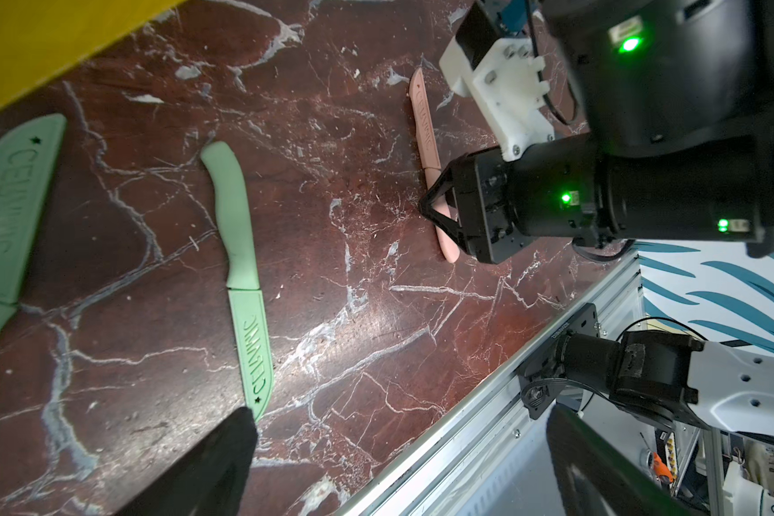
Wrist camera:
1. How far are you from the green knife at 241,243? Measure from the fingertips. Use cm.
14.7 cm
